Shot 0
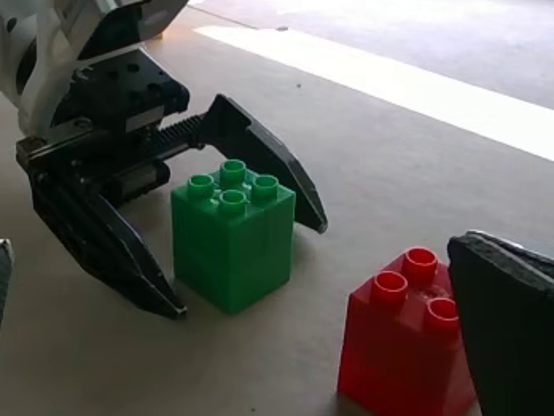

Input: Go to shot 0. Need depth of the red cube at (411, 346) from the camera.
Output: Around 6.6 inches.
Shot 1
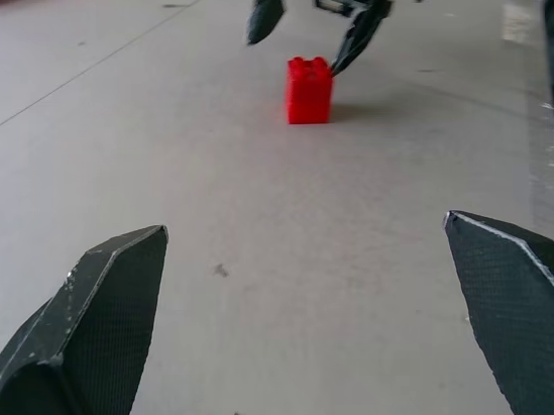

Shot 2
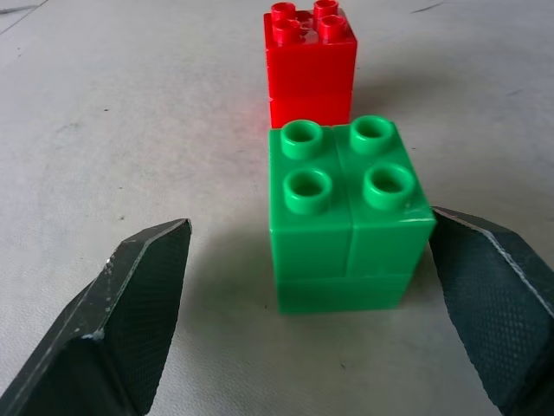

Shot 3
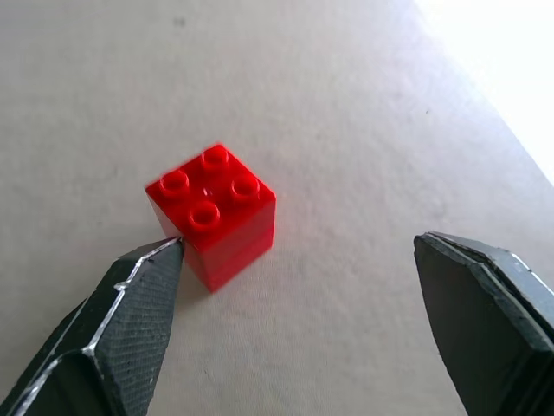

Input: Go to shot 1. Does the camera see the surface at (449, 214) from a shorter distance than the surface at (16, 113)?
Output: yes
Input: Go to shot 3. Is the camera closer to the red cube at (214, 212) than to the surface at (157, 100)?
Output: yes
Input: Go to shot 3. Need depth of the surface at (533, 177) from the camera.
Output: It's 6.7 inches away.
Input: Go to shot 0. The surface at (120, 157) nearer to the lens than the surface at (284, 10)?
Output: yes
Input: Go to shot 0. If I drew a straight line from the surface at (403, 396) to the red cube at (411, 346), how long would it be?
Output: Somewhere around 0.7 inches.
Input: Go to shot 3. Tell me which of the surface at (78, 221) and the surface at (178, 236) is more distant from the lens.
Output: The surface at (78, 221).
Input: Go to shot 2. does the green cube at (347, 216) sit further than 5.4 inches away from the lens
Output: no
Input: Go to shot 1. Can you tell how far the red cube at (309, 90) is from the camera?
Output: The camera is 11.4 inches from the red cube at (309, 90).
